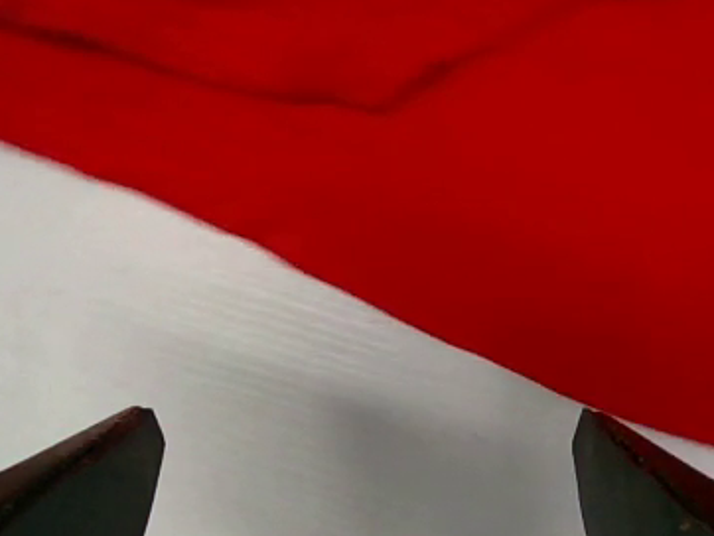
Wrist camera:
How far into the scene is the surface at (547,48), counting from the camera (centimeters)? ~22 cm
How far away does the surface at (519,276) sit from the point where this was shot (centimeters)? ~23 cm
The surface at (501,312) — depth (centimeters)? ~24 cm
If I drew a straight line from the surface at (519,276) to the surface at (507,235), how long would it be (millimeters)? ~13 mm
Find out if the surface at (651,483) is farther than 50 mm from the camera yes
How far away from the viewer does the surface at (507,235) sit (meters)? ~0.23 m
